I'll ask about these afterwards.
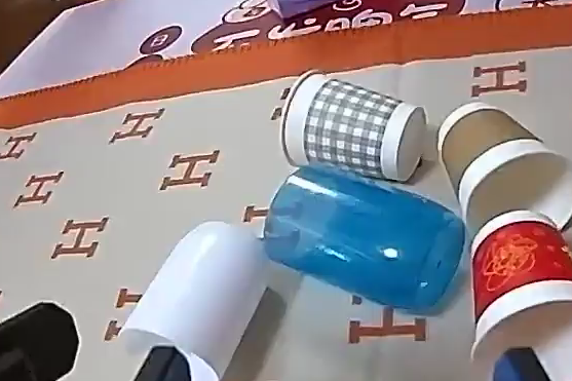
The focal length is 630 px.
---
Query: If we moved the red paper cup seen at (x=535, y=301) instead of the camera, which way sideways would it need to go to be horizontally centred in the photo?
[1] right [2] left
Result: [2] left
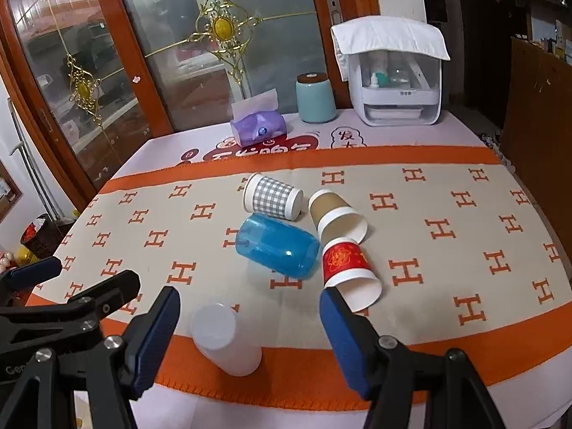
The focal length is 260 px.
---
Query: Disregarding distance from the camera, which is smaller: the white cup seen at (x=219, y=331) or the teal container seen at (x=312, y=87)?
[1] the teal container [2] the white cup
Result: [2] the white cup
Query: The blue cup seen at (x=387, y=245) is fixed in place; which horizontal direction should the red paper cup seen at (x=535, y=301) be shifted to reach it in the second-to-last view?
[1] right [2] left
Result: [2] left
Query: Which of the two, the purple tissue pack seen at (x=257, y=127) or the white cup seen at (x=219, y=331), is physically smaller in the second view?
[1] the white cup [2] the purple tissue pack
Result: [1] the white cup
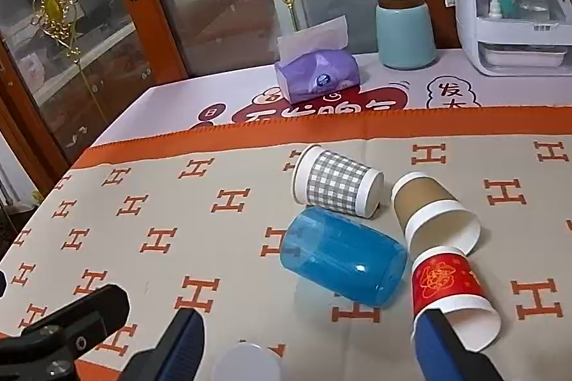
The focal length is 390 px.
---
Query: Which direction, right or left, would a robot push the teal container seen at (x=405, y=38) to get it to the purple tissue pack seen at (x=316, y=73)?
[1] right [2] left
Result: [2] left
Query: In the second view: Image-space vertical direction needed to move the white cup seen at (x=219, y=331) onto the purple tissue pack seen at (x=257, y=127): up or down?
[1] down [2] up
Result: [2] up
